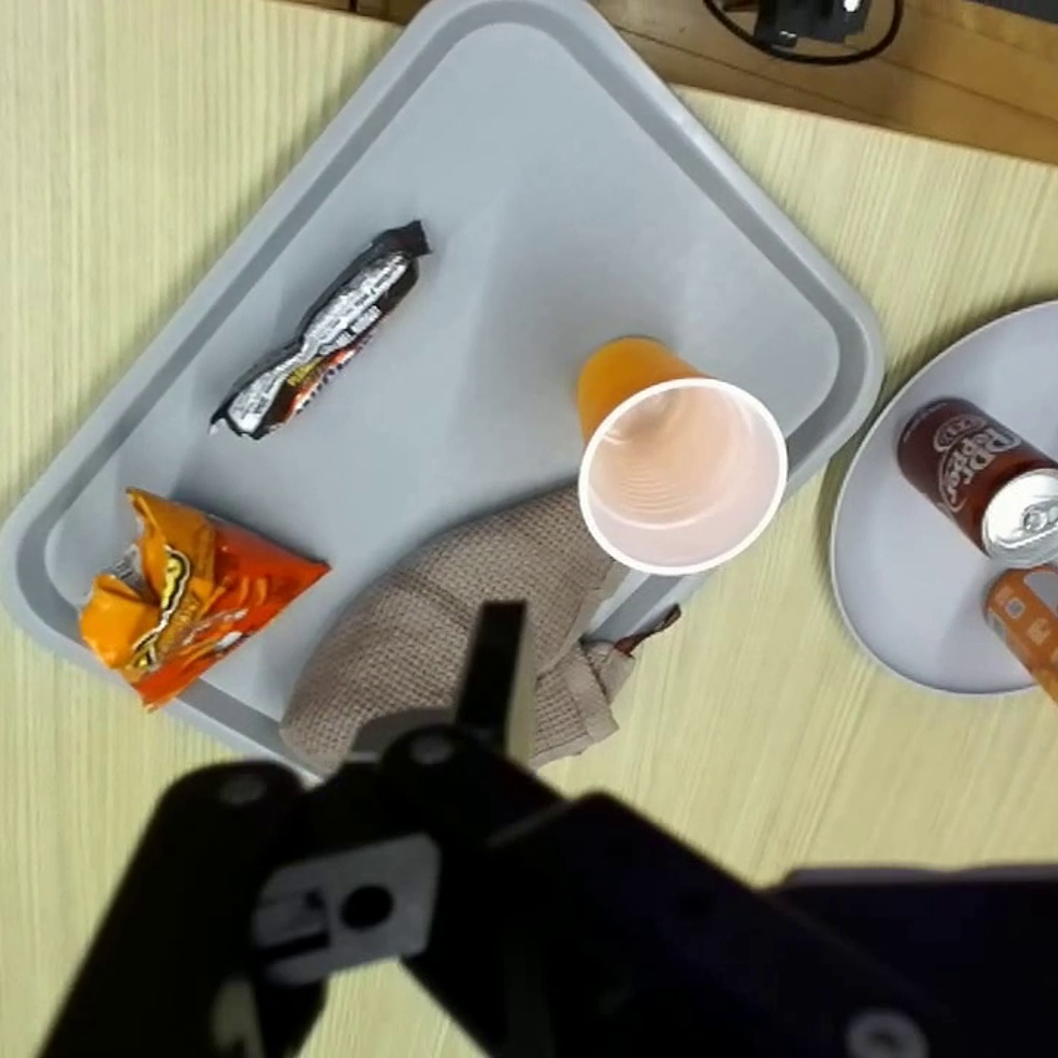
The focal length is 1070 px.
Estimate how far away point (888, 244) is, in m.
0.56
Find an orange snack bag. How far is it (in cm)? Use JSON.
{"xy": [200, 585], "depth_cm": 50.1}
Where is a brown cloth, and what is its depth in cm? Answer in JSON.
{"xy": [382, 670], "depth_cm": 56.3}
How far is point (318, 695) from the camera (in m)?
0.57
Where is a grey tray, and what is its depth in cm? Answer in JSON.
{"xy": [513, 137], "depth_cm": 50.3}
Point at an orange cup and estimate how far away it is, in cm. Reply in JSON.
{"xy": [684, 453], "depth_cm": 55.2}
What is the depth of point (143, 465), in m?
0.54
